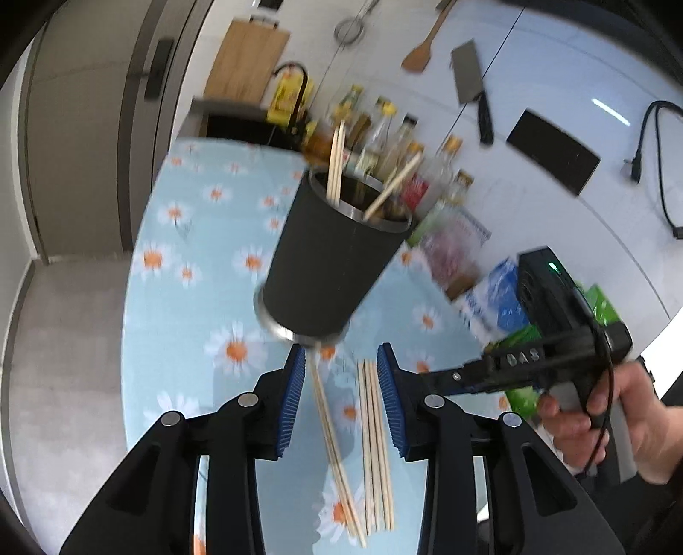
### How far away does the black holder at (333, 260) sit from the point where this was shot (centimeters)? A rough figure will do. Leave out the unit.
20

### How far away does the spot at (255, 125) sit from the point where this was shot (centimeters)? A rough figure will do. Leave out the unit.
90

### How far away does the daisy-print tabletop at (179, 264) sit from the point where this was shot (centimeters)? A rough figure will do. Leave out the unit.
28

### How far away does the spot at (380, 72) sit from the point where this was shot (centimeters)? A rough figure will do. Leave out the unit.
63

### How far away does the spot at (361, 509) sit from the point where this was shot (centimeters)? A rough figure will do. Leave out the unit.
17

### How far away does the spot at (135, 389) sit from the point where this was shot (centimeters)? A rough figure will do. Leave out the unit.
16

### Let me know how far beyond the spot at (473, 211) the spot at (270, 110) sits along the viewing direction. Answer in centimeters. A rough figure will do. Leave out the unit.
45

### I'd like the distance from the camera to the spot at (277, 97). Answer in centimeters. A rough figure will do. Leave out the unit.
87

